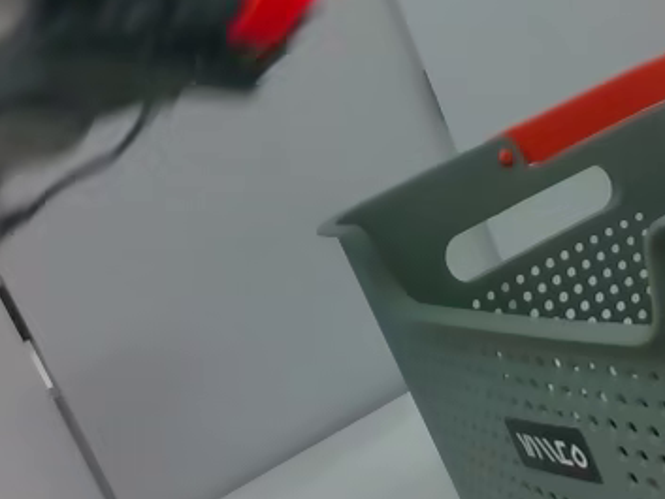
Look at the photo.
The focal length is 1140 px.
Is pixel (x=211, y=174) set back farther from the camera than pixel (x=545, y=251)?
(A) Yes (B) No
(A)
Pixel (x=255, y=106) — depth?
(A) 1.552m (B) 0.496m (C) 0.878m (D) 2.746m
(C)
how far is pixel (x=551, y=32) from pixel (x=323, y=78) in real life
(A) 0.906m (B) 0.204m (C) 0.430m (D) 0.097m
(B)
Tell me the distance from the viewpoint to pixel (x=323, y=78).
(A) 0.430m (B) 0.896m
(B)
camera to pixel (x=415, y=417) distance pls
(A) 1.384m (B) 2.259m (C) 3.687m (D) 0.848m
(D)
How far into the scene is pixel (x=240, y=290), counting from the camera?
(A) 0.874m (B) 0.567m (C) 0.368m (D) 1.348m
(A)
